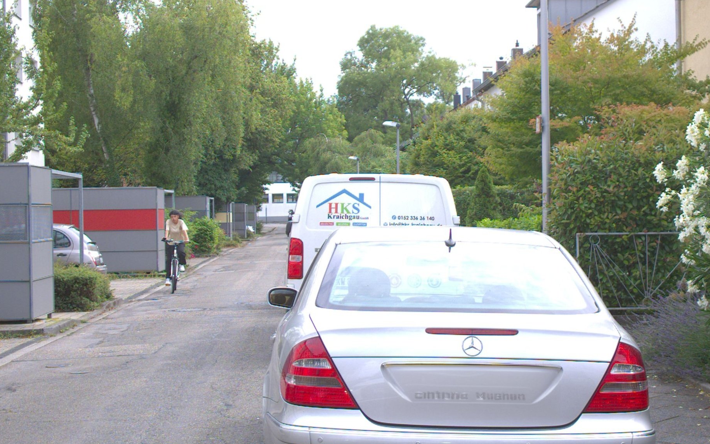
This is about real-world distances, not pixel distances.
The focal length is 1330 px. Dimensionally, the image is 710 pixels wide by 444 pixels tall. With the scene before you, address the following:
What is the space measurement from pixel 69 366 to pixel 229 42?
116 feet

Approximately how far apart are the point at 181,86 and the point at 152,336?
32913 millimetres

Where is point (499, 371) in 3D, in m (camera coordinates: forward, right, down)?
(5.47, 0.59, 0.61)

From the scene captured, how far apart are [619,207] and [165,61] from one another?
3529 cm

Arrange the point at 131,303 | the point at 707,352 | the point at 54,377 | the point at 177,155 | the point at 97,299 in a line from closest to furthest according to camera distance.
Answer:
the point at 707,352 → the point at 54,377 → the point at 97,299 → the point at 131,303 → the point at 177,155

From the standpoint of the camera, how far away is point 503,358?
5.46m

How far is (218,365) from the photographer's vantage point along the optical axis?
13.5 m

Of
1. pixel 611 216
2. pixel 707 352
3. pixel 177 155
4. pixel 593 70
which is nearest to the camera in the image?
pixel 707 352

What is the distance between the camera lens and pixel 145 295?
87.8 ft

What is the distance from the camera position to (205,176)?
178ft

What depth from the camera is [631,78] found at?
18.3 m

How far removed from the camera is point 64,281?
67.0 ft

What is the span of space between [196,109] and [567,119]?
33.0 meters

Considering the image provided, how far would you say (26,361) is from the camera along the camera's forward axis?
14703 mm

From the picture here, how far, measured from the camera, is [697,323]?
11244 millimetres

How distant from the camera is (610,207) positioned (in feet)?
49.3

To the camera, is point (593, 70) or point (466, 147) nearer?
point (593, 70)

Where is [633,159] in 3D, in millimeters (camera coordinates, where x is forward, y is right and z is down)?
(15245, 3196, -717)

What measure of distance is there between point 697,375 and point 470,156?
24.3 metres

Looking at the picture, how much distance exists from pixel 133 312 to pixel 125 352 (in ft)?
23.5

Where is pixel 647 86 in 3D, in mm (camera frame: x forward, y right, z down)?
(18501, 4068, -1871)

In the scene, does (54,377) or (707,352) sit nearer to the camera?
(707,352)

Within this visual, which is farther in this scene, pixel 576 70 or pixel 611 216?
pixel 576 70
